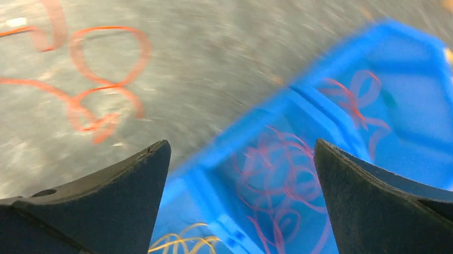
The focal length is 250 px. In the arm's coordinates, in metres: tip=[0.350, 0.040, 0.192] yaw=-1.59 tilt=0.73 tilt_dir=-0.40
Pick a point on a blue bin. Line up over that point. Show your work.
Blue bin: pixel (407, 95)
Where the gripper would land: (196, 100)
Offset right in the picture ≈ 0.292 m
Offset up in the picture ≈ 0.001 m
Picture right, in the arm's axes = (cos(yaw), sin(yaw)) = (cos(-1.59), sin(-1.59)) = (-0.019, -1.000)
Picture up, in the arm's axes = (-sin(yaw), cos(yaw)) = (1.000, -0.019)
Move = offset right × picture right + offset up × picture up = 0.292 × (-0.019, -1.000) + 0.001 × (1.000, -0.019) = (-0.005, -0.292) m
New position = tip + move = (0.350, 0.040) + (-0.005, -0.292) = (0.345, -0.252) m
Distance to move = √((-0.005)² + (-0.292)²) = 0.292 m
Lined up to begin with (within 0.02 m)? 0.292 ≥ 0.02, so no
